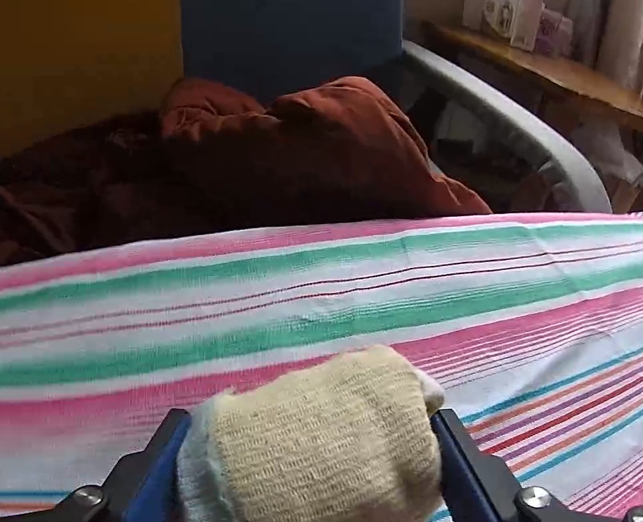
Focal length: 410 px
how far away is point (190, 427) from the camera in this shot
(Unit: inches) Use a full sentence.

Point (190, 427) sits 3.8 in from the camera.

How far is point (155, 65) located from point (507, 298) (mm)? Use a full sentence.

distance from point (155, 65) to point (507, 298) is roughly 607 mm

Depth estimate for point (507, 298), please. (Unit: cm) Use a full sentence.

From where the picture was taken, point (507, 298) is about 18.5 cm away.

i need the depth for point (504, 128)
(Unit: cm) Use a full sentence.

Along the camera's viewing axis, point (504, 128) is 44.2 cm out.

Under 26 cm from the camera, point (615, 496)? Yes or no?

yes

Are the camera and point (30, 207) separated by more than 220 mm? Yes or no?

yes

